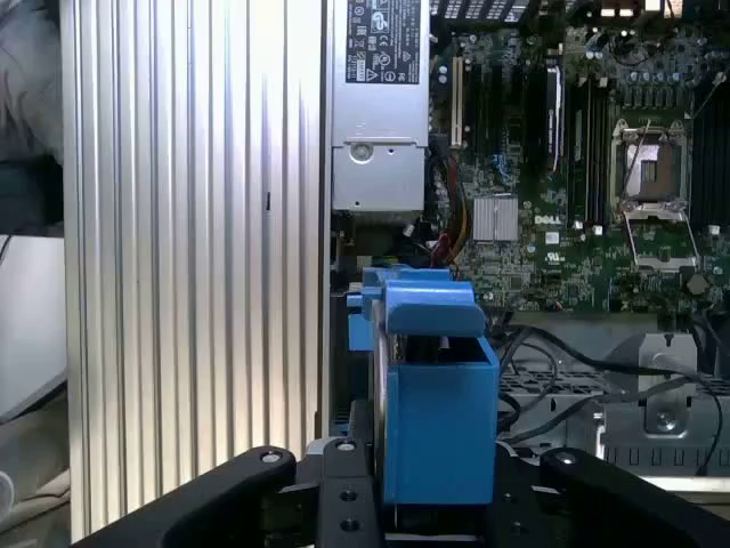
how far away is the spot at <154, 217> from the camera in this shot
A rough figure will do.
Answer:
0.46 m
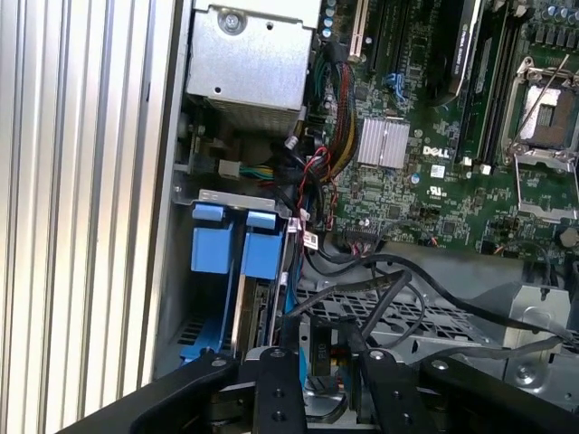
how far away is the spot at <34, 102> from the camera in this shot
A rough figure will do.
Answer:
0.33 m
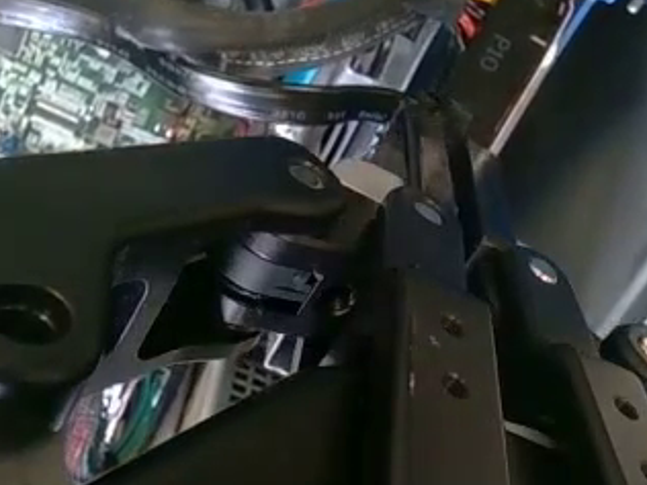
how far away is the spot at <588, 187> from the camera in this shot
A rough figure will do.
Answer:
0.22 m
